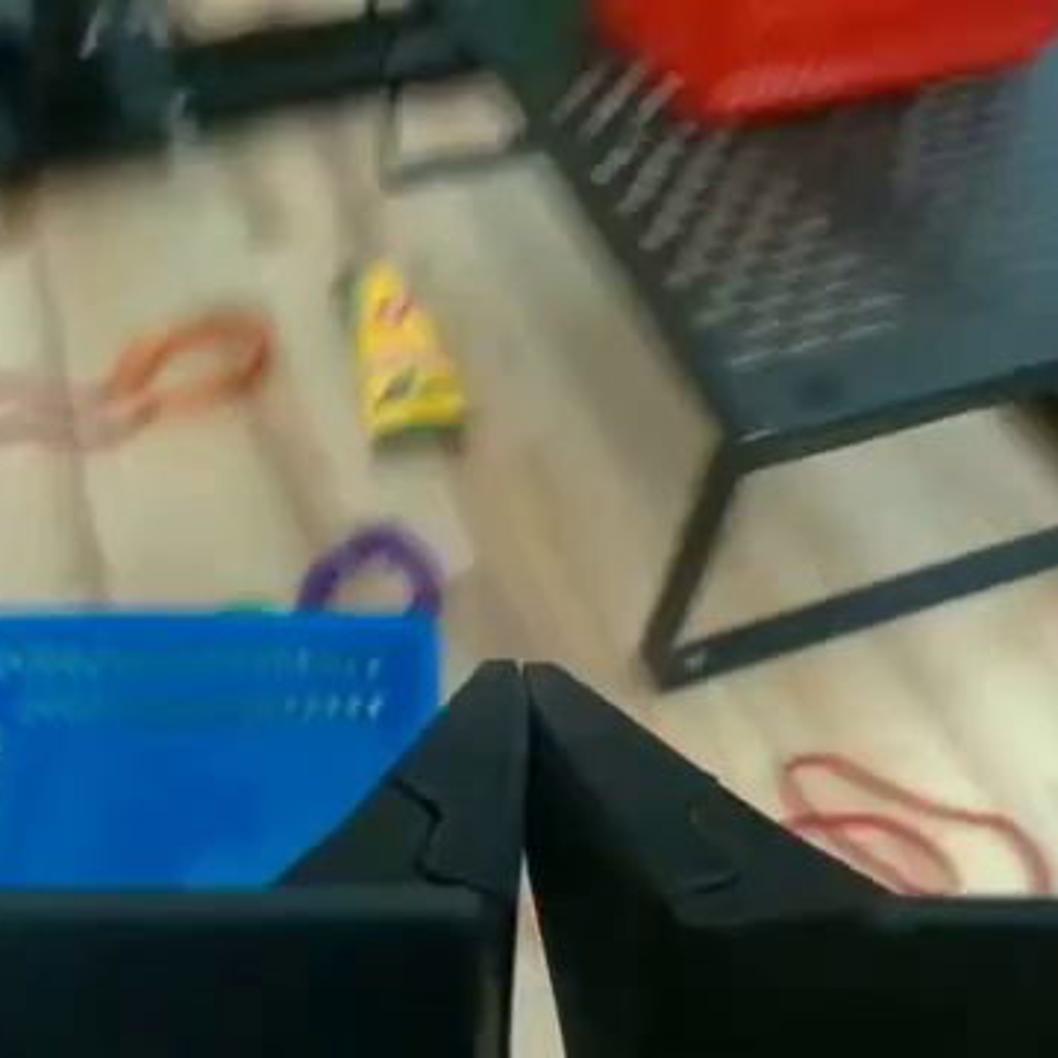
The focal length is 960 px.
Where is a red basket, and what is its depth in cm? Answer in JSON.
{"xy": [765, 57], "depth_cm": 27.0}
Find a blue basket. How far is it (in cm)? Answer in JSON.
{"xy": [119, 750], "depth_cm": 31.2}
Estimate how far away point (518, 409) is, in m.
0.402
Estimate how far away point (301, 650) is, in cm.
28.3
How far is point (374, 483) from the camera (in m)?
0.378
